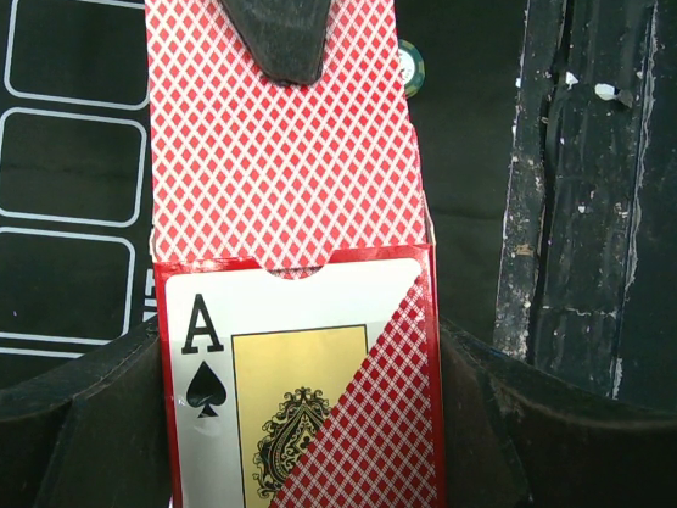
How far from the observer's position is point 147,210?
1.022ft

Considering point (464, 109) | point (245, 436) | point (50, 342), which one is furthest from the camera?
point (464, 109)

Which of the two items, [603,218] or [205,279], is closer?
[205,279]

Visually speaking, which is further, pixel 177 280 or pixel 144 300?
pixel 144 300

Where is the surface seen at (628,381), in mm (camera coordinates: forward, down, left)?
(368, 96, -219)

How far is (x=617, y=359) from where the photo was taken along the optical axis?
36.6cm

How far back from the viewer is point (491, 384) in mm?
85

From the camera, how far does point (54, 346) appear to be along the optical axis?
301 mm

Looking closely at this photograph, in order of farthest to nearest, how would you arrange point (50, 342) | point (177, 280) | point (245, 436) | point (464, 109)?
point (464, 109) > point (50, 342) > point (177, 280) > point (245, 436)

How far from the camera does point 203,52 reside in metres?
0.111

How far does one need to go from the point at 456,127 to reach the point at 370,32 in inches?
9.67

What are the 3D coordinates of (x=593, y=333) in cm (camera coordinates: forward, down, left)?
(36.8, 6.0, -19.2)

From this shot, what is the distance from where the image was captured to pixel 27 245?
0.981 feet

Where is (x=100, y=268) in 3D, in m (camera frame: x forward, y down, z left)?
(0.306, 0.010, 0.158)

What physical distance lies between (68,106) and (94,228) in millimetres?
82

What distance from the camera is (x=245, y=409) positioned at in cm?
7.0

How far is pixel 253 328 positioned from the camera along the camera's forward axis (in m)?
0.106

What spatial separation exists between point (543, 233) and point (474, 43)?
0.487ft

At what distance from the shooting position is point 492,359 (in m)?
0.098

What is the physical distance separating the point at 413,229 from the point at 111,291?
25.9cm

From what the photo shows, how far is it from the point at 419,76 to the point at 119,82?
20.4 centimetres

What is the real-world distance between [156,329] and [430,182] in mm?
269

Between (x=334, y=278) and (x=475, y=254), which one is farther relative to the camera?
(x=475, y=254)
